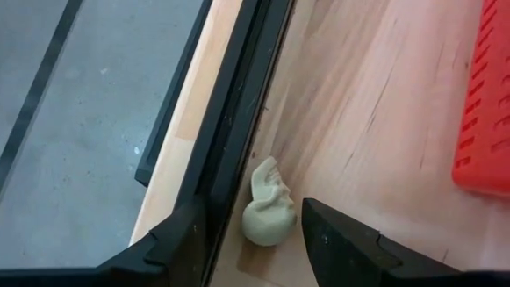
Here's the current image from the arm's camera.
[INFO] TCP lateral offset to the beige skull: right by 3 millimeters
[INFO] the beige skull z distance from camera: 104 millimeters
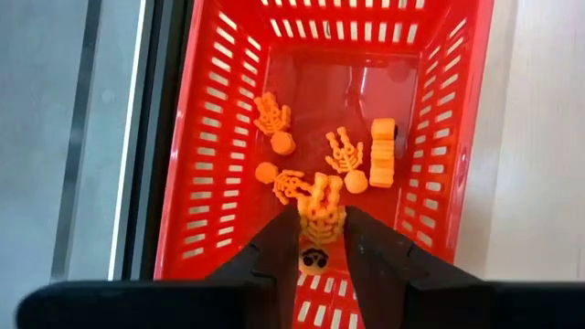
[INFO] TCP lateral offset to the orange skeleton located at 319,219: left by 2 millimeters
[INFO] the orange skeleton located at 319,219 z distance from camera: 101 millimeters
